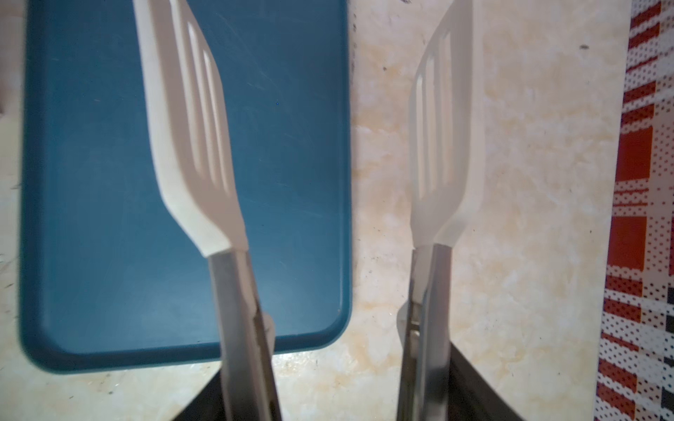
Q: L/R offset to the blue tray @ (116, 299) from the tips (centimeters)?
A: 19.1 centimeters to the left
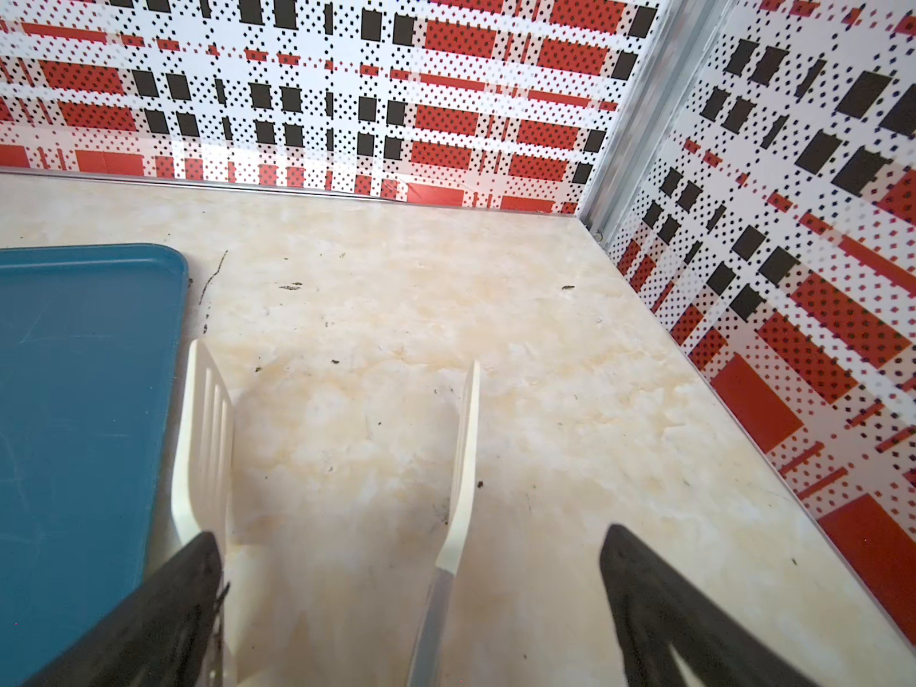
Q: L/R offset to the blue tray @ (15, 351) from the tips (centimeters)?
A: 21.5 centimeters to the left
